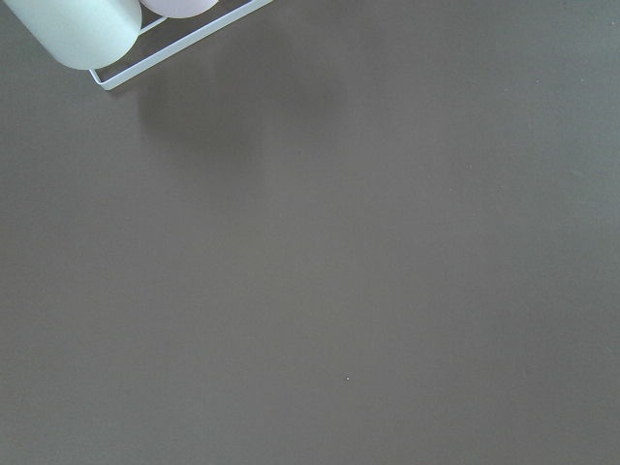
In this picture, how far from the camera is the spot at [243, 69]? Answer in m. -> 0.412 m
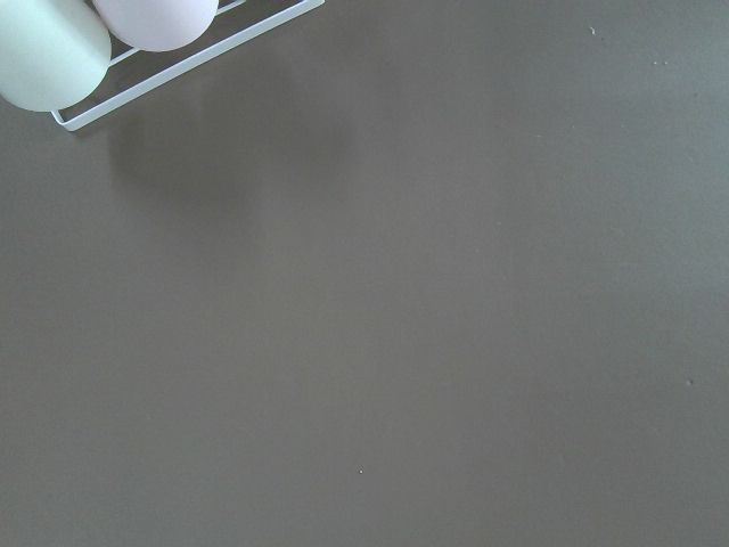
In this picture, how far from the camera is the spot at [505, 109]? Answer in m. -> 0.432 m
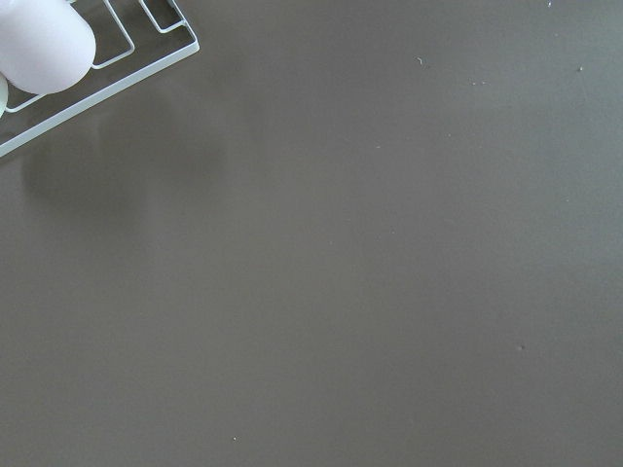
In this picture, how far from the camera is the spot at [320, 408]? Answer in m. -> 0.404 m
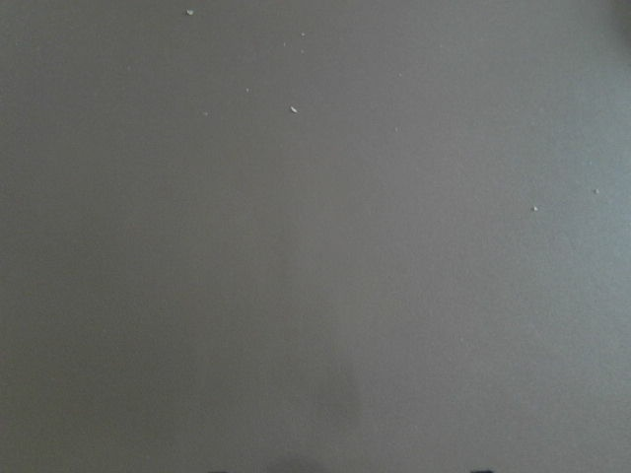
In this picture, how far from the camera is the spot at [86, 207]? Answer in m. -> 0.195 m
